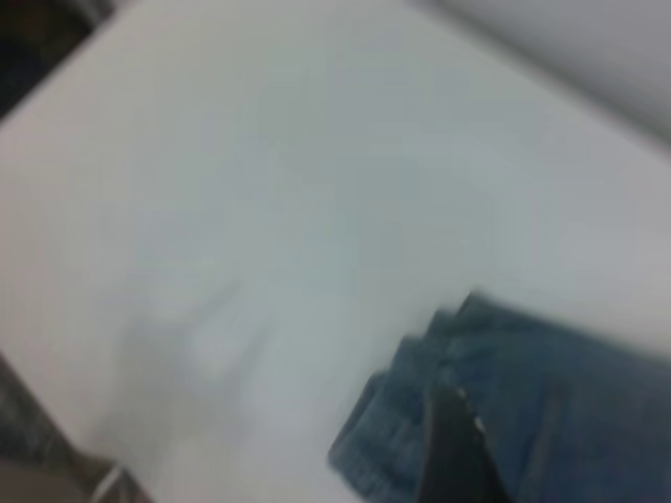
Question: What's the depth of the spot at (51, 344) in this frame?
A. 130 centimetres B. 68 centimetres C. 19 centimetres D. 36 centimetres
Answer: B

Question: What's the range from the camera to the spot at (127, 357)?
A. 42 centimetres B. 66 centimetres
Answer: B

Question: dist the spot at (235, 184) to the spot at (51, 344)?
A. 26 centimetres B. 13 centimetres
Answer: A

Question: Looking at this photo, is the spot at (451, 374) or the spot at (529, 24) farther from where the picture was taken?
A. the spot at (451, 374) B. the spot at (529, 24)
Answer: B

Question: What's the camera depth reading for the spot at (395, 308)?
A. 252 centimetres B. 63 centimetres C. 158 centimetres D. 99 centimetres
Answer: B

